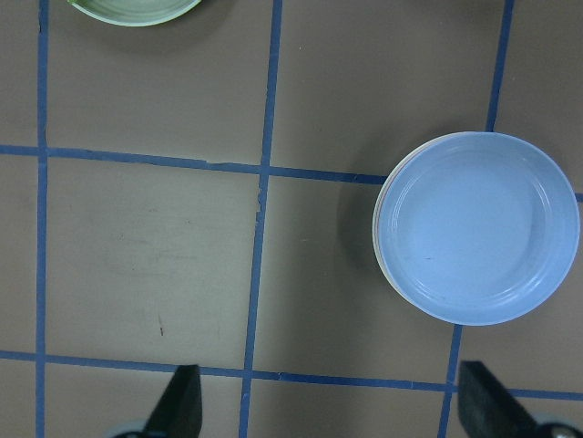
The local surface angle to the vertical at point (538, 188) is 64°.
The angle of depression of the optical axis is 82°.
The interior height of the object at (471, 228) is 0.9 inches.
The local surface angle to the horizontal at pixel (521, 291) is 28°.
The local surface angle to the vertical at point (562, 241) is 55°.
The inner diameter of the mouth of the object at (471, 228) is 8.0 inches.
